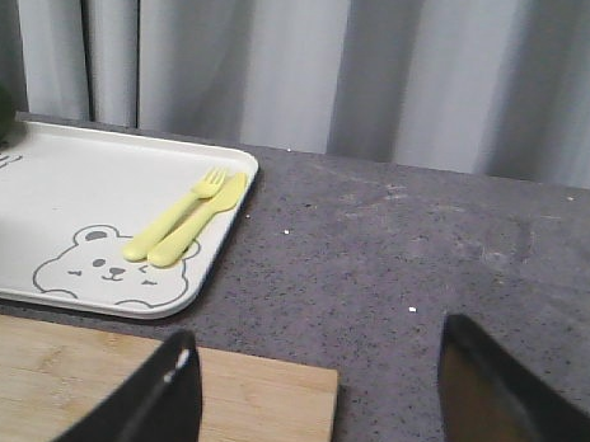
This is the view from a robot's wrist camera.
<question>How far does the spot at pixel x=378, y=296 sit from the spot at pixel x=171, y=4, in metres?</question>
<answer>Around 0.403 m</answer>
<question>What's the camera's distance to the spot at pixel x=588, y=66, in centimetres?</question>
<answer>Around 63.1 cm</answer>
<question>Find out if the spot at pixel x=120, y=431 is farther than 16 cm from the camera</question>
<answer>Nope</answer>
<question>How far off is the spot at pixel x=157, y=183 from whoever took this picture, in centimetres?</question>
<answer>Around 60.9 cm</answer>
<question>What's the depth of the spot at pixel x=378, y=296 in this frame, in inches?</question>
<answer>Around 19.2 in</answer>
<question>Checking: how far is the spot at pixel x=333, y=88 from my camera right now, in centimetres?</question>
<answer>Around 70.5 cm</answer>
